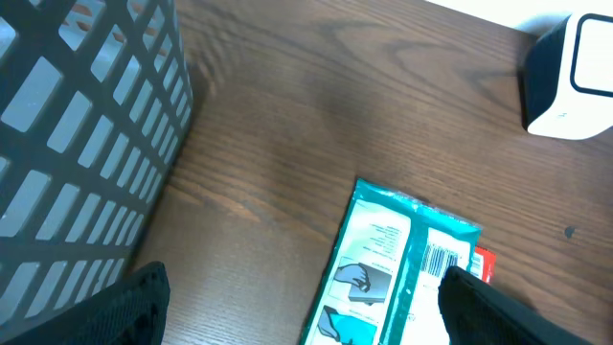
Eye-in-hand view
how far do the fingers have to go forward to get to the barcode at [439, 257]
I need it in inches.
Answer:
6.6 inches
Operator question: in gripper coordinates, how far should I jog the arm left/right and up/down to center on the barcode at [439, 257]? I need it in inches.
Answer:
5.1 inches right and 5.4 inches down
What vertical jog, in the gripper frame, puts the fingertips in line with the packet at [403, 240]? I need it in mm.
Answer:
122 millimeters down
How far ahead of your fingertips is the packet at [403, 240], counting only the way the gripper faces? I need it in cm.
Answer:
17.6 centimeters
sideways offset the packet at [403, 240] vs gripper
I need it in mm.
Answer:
94 millimeters right
